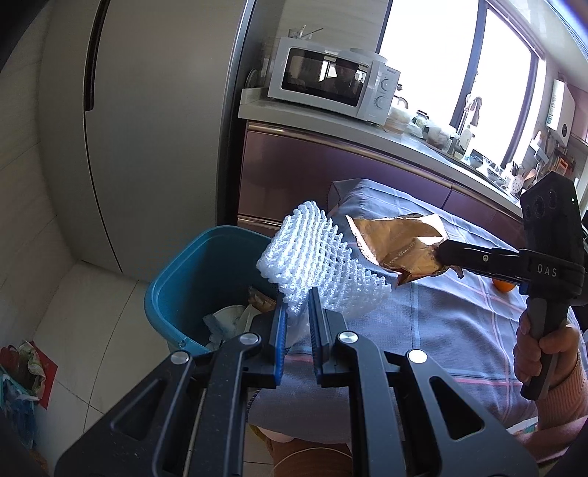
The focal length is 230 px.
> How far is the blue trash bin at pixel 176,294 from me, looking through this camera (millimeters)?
278 millimeters
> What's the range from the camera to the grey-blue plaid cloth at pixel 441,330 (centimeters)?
19.9 centimeters
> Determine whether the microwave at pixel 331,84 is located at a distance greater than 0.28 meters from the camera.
Yes
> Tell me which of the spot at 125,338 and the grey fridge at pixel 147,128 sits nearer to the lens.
The grey fridge at pixel 147,128
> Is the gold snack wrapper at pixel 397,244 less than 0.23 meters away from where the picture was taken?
Yes
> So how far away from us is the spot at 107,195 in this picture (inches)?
23.2 inches
